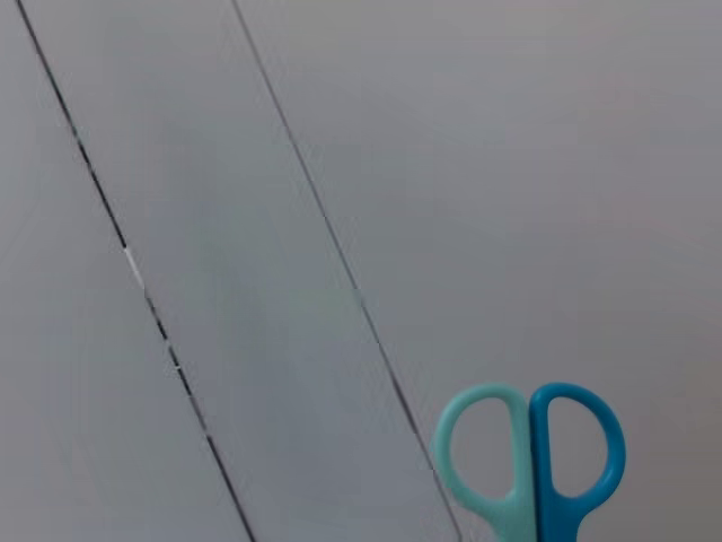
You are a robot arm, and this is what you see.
From the camera's viewpoint, the farther of the spot at pixel [188, 235] and the spot at pixel [202, 115] is the spot at pixel [188, 235].
In this image, the depth of the spot at pixel [306, 64] is roughly 20 inches.
The spot at pixel [408, 206] is at a depth of 19 inches.
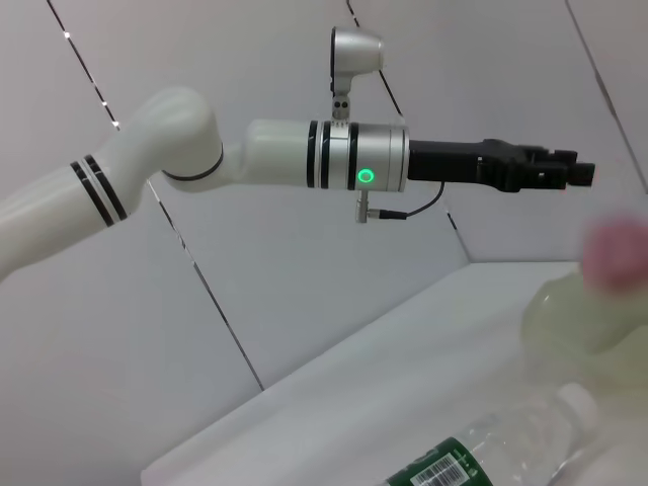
From the camera's viewpoint, the farther of the spot at pixel [371, 353] and the spot at pixel [544, 424] is the spot at pixel [371, 353].
In this image, the depth of the spot at pixel [476, 249] is roughly 40 inches.
The spot at pixel [178, 248] is at a depth of 35 inches.
